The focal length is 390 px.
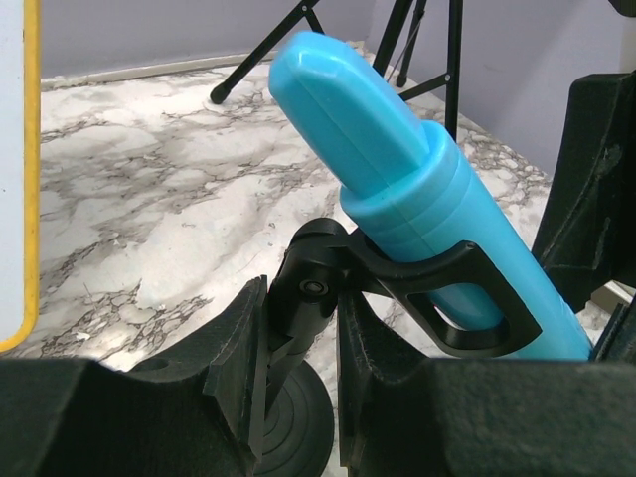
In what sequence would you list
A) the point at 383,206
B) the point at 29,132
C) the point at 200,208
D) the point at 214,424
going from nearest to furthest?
the point at 214,424 < the point at 383,206 < the point at 29,132 < the point at 200,208

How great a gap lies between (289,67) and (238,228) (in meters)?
0.305

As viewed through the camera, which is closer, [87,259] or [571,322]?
[571,322]

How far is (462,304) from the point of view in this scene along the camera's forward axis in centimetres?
10.7

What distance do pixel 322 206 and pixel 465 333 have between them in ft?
1.043

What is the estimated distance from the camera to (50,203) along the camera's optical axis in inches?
13.17

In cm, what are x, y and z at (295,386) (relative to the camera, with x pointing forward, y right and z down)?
(26.6, -1.8, 9.7)

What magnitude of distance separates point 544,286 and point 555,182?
0.081m

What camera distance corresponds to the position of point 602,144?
156 mm

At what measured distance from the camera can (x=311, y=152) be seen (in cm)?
48.5

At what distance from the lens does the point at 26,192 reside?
0.211 m

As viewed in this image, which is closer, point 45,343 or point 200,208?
point 45,343

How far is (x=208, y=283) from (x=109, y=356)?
9.0 centimetres

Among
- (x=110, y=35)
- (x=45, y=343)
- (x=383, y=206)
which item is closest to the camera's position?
(x=383, y=206)

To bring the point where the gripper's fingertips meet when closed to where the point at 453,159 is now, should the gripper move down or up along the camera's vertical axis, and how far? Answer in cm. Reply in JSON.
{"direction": "up", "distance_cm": 3.8}

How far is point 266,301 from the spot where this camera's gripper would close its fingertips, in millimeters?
24

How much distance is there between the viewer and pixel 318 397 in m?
0.267

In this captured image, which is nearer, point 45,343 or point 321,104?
point 321,104

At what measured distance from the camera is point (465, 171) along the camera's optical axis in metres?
0.093

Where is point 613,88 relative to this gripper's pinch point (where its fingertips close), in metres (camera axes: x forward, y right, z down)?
(0.003, 0.122, -0.080)

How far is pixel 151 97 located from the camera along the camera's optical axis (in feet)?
1.554

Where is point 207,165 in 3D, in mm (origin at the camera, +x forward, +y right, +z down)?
(419, -123, -84)

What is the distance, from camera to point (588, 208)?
16.3 cm

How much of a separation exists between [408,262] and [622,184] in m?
0.131

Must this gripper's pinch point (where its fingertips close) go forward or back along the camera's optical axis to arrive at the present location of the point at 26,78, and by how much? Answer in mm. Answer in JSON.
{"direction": "forward", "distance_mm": 51}

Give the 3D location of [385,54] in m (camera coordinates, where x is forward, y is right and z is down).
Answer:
(0.468, 0.077, -0.229)

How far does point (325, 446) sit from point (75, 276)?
224 mm
